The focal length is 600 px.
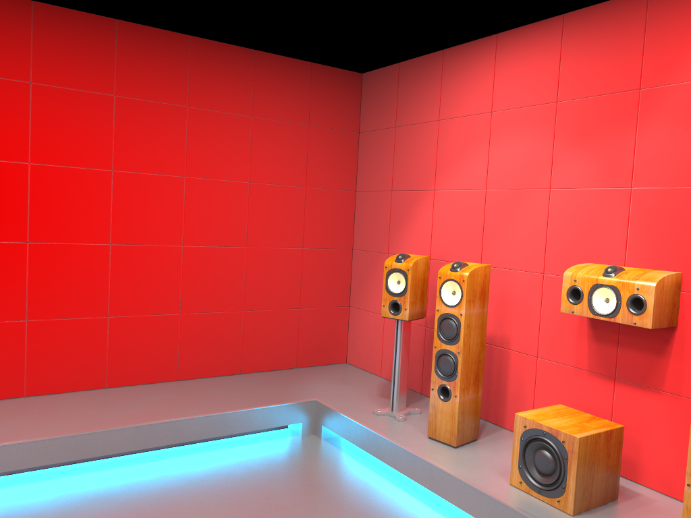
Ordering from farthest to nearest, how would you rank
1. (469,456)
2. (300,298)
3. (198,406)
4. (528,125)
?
(300,298), (198,406), (528,125), (469,456)

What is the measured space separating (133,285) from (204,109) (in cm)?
137

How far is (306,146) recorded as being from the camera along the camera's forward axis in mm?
4842

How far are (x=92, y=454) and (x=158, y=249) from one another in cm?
147

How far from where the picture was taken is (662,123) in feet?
9.67

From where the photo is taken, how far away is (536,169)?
141 inches

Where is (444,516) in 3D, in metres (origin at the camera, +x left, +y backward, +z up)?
(-0.51, -3.10, -1.34)

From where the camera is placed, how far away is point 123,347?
13.7ft

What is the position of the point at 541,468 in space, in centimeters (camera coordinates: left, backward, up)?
(-91, -279, -98)

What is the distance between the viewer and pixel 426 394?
4.37 meters

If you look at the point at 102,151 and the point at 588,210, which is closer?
the point at 588,210

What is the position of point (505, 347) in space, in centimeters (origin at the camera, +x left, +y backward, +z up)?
(-100, -377, -56)

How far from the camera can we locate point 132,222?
4.14 m

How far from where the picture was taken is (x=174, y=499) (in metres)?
3.13

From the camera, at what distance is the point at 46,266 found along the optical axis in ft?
12.7

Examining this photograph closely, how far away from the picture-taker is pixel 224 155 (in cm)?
447

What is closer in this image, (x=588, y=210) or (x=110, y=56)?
(x=588, y=210)

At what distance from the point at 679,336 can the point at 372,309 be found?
8.14 feet

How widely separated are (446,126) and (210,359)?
2.45 meters

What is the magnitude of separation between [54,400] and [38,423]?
42 centimetres

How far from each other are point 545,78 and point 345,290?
2429 mm

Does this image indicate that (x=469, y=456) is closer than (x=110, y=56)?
Yes

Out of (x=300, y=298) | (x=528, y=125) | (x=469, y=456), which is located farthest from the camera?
(x=300, y=298)
